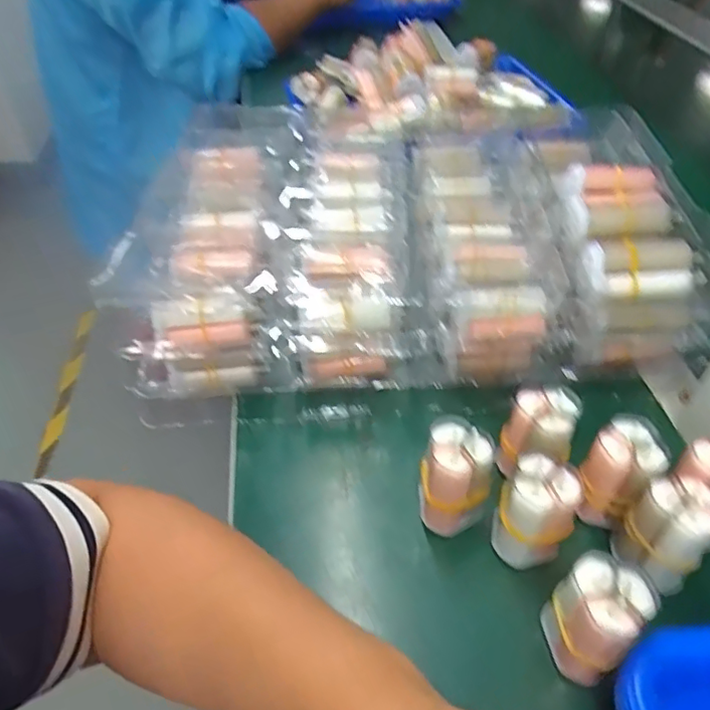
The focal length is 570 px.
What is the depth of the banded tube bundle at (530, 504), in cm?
30.3
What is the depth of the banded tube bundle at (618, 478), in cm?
32.1
